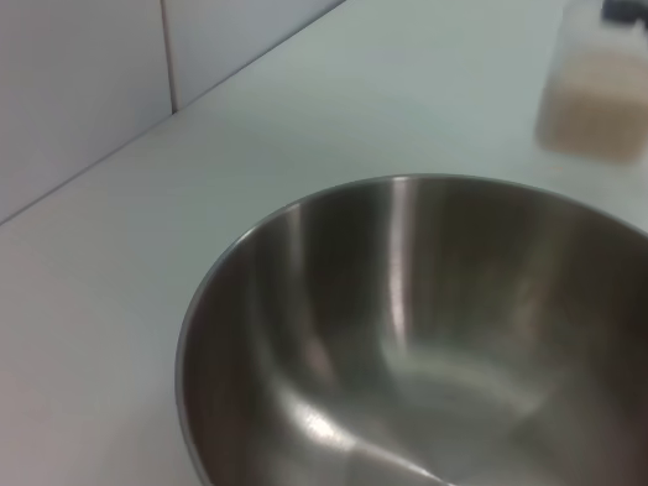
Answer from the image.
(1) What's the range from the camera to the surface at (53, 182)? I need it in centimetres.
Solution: From the lens, the surface at (53, 182) is about 47.9 centimeters away.
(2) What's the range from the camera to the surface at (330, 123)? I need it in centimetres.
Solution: From the lens, the surface at (330, 123) is about 55.2 centimeters away.
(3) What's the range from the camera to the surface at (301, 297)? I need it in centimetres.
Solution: From the lens, the surface at (301, 297) is about 35.5 centimeters away.
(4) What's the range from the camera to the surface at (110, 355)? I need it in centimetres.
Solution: From the lens, the surface at (110, 355) is about 38.3 centimeters away.
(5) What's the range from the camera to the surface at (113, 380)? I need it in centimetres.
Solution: From the lens, the surface at (113, 380) is about 37.2 centimeters away.
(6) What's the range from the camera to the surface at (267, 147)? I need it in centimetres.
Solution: From the lens, the surface at (267, 147) is about 52.6 centimeters away.
